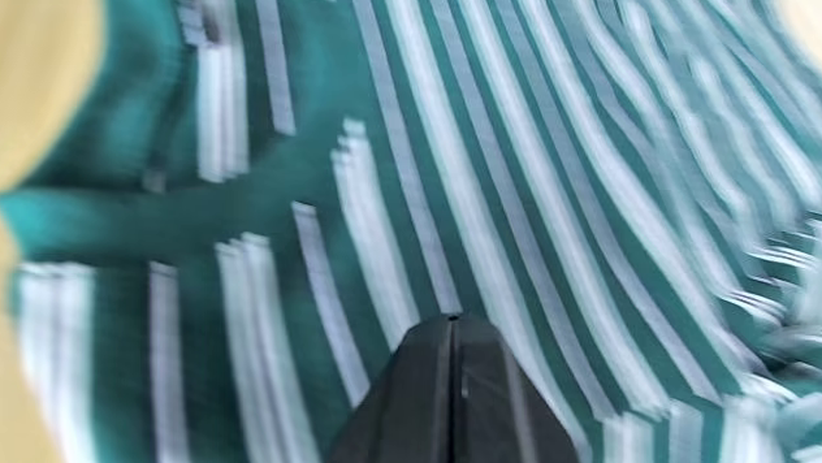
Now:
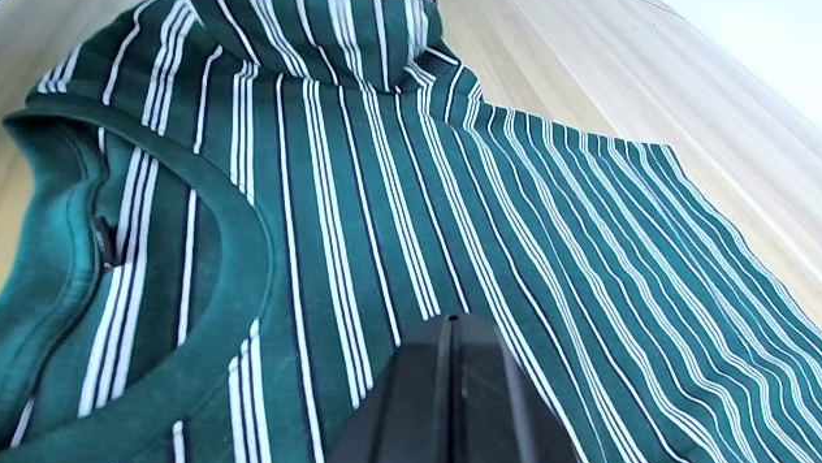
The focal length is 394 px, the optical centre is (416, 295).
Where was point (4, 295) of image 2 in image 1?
[107, 65]
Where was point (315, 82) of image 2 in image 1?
out of view
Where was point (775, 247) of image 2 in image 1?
out of view
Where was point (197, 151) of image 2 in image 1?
out of view
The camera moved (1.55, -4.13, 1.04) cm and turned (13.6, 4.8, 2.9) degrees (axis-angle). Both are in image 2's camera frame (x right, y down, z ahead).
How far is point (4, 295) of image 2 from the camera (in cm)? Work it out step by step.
Same point in image 1: (107, 65)
Lens distortion: small
With the camera's turn undone = (107, 65) rotated by (-13.6, -4.8, -2.9) degrees = (76, 181)
Shift in y = 181 - 295 = -114 px
Pixels from centre = 181 - 295 = -114 px
Depth = (focal length · move down - pixels from centre · move ahead) / shift = (394 · (-4.13) - (-114) · 1.04) / (-114) = (-1627.22 - (-118.56)) / (-114) = -1508.66 / (-114) = 13.2 cm
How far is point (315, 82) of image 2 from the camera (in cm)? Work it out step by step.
Same point in image 1: out of view, so can't triangulate
Estimated depth ≈ 25.8 cm
